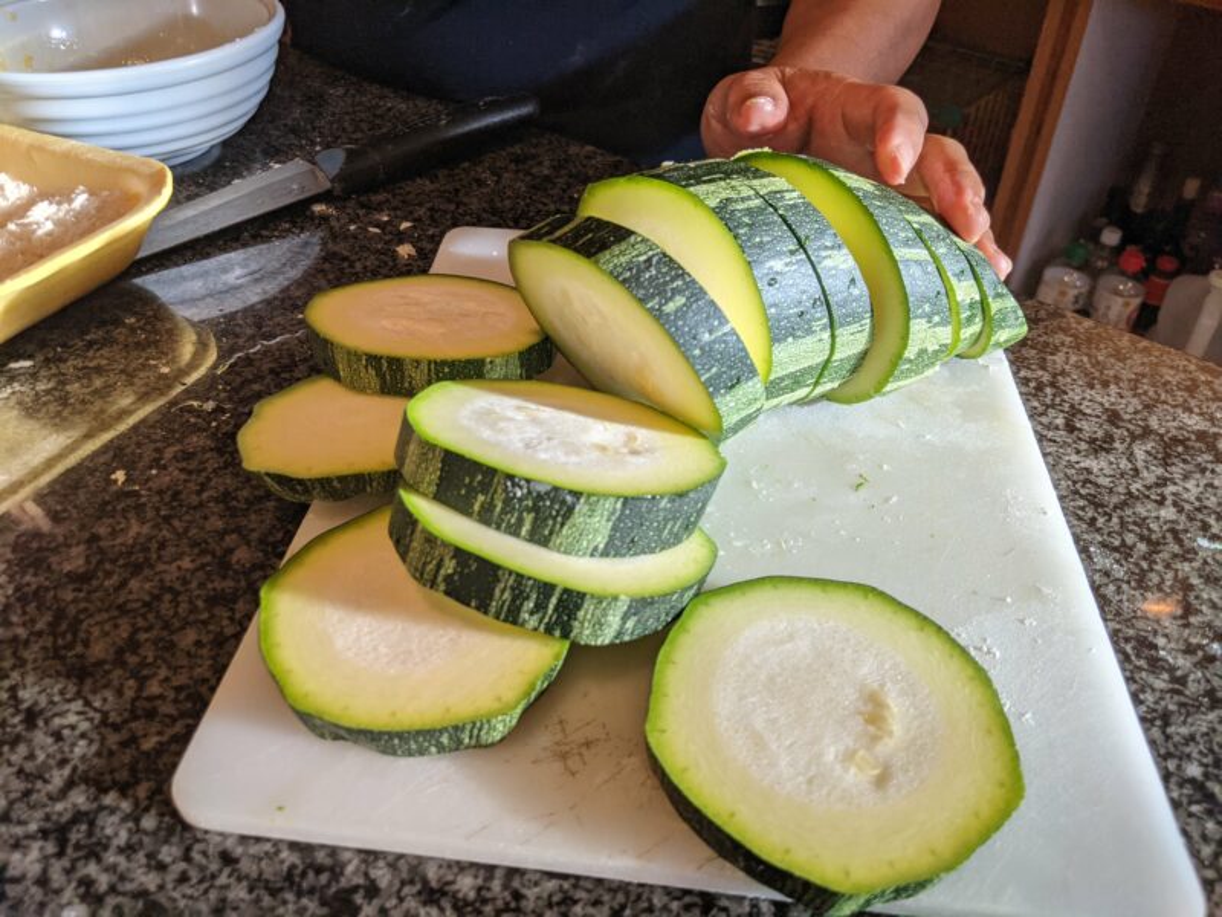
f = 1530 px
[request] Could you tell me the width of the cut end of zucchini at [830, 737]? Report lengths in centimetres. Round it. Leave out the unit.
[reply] 9
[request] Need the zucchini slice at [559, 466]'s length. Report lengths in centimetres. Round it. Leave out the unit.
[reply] 10
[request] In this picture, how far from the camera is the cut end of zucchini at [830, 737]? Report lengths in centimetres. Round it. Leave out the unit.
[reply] 44
